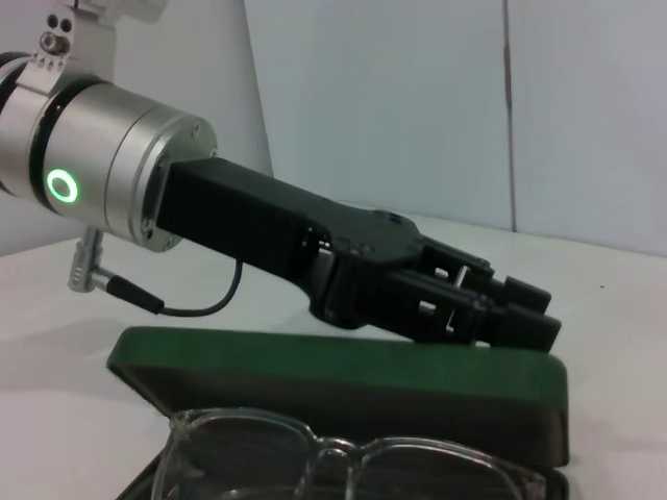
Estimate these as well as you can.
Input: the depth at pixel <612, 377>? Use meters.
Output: 0.33 m.
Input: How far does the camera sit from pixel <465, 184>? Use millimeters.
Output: 591 mm.
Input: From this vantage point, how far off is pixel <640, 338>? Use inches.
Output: 14 in.
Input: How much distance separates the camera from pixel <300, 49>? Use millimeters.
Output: 721 mm.
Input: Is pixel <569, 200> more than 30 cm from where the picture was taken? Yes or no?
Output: Yes.
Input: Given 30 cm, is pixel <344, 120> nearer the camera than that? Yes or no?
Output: No.
